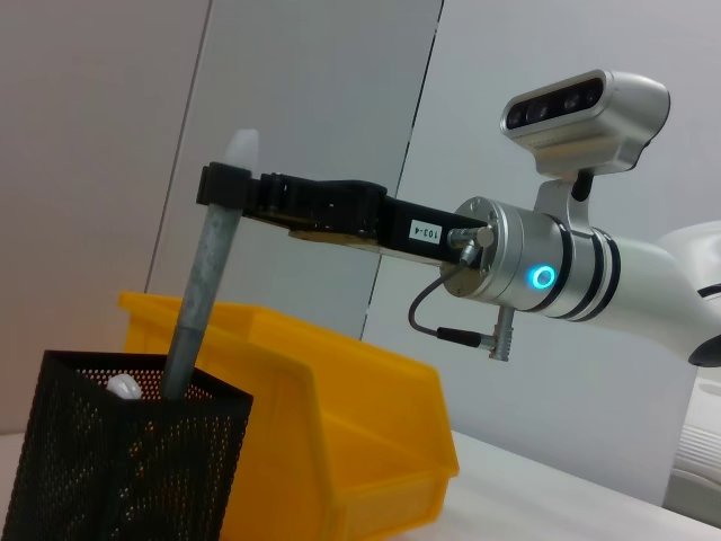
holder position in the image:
(125, 475)
